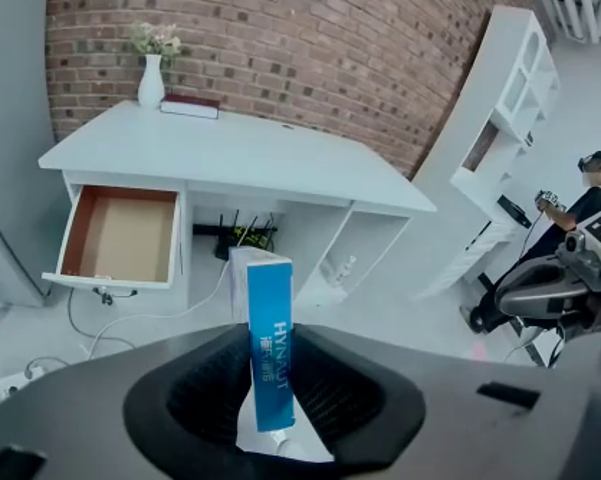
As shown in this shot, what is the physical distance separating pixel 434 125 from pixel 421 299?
1.31 m

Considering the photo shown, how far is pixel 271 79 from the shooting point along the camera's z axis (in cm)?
84.7

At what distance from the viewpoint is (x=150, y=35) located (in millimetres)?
467

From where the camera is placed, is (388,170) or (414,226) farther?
(414,226)

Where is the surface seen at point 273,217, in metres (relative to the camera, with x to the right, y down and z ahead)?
(-0.167, -0.141, 1.364)

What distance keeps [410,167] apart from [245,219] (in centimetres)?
129.7

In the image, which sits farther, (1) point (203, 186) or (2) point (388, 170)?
(2) point (388, 170)

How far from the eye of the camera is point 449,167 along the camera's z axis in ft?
4.24

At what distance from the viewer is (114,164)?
379 millimetres

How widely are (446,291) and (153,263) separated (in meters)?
2.21

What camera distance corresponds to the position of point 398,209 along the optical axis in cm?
77.1

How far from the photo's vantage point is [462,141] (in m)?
1.18

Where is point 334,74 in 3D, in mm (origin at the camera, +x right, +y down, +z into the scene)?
(188, -819, 912)

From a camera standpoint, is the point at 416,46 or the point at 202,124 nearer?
the point at 202,124

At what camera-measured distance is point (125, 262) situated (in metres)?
0.53

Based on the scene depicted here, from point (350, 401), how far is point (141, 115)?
3.081 feet

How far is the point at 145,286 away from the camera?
16.10 inches
